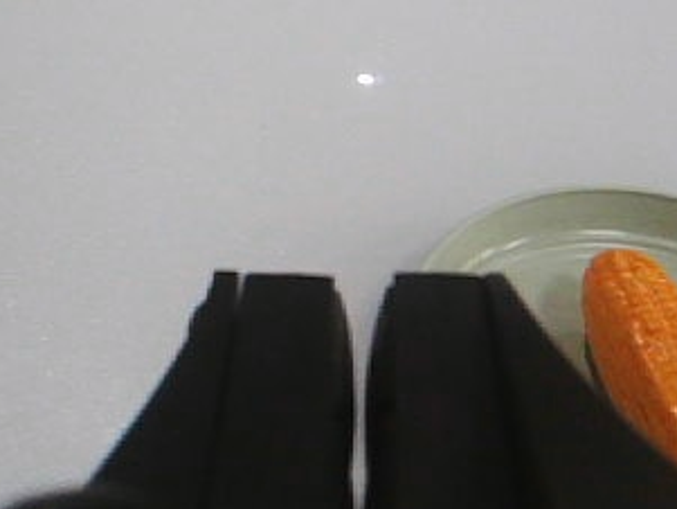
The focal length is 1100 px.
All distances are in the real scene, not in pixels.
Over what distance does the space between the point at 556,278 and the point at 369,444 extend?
0.37 metres

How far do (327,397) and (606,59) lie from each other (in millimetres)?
540

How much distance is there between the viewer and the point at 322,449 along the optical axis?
0.288ft

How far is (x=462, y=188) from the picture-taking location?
1.685 feet

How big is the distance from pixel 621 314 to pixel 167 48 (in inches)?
11.45

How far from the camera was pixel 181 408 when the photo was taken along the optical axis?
0.299 ft

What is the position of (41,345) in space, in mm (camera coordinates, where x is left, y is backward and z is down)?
(113, -434, 34)

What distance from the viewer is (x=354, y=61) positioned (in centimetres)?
58.0

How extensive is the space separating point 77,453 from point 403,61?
27.9 cm

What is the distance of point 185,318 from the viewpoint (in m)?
0.45

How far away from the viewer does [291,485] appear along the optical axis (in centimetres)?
8.4

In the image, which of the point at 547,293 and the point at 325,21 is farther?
the point at 325,21

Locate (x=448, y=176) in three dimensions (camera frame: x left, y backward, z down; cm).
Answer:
(-5.2, -51.8, -3.6)

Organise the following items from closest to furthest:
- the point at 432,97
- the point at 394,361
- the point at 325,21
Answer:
the point at 394,361
the point at 432,97
the point at 325,21

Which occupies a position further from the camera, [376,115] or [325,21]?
[325,21]

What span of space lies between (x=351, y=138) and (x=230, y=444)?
0.45 m

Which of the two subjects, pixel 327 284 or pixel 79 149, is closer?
pixel 327 284

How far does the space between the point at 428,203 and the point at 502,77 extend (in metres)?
0.11

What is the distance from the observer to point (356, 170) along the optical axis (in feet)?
1.70

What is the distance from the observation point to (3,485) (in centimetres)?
39.1

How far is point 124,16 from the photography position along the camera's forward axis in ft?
1.96

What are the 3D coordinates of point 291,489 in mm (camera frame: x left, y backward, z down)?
(3, -84, 17)

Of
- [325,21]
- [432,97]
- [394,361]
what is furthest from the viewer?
[325,21]
